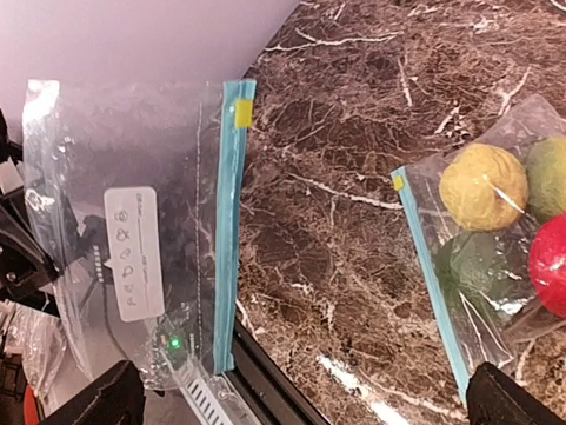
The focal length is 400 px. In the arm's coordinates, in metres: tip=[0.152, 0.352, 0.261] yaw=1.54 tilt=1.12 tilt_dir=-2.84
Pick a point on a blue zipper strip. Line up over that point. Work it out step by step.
Blue zipper strip: at (233, 146)
Spot straight below the gripper: (487, 393)
Error right in the image ≈ -0.060 m
Error up in the image ≈ 0.120 m
Image right, in the arm's axes = (cos(yaw), sin(yaw)) = (cos(1.54), sin(1.54)) = (0.031, 1.000)
Image up, in the arm's axes = (-sin(yaw), cos(yaw)) = (-1.000, 0.031)
Move = error right × image right + error up × image up = -0.060 × (0.031, 1.000) + 0.120 × (-1.000, 0.031) = (-0.122, -0.056) m
Target = tip + move = (0.152, 0.352) + (-0.122, -0.056) = (0.030, 0.296) m
Length of the move = √((-0.122)² + (-0.056)²) = 0.134 m
Already lined up (within 0.02 m)? 0.134 ≥ 0.02, so no
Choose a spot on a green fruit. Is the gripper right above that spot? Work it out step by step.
Green fruit: at (563, 170)
Spot straight below the gripper: (487, 393)
Error right in the image ≈ 0.097 m
Error up in the image ≈ 0.134 m
Image right, in the arm's axes = (cos(yaw), sin(yaw)) = (cos(1.54), sin(1.54)) = (0.031, 1.000)
Image up, in the arm's axes = (-sin(yaw), cos(yaw)) = (-1.000, 0.031)
Move = error right × image right + error up × image up = 0.097 × (0.031, 1.000) + 0.134 × (-1.000, 0.031) = (-0.131, 0.101) m
Target = tip + move = (0.152, 0.352) + (-0.131, 0.101) = (0.021, 0.453) m
Length of the move = √((-0.131)² + 0.101²) = 0.165 m
Lined up (within 0.02 m)? 0.165 ≥ 0.02, so no
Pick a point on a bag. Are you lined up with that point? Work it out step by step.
Bag: at (133, 167)
Spot straight below the gripper: (487, 393)
Error right in the image ≈ -0.096 m
Error up in the image ≈ 0.102 m
Image right, in the arm's axes = (cos(yaw), sin(yaw)) = (cos(1.54), sin(1.54)) = (0.031, 1.000)
Image up, in the arm's axes = (-sin(yaw), cos(yaw)) = (-1.000, 0.031)
Move = error right × image right + error up × image up = -0.096 × (0.031, 1.000) + 0.102 × (-1.000, 0.031) = (-0.105, -0.093) m
Target = tip + move = (0.152, 0.352) + (-0.105, -0.093) = (0.047, 0.259) m
Length of the move = √((-0.105)² + (-0.093)²) = 0.140 m
Lined up (within 0.02 m)? 0.140 ≥ 0.02, so no
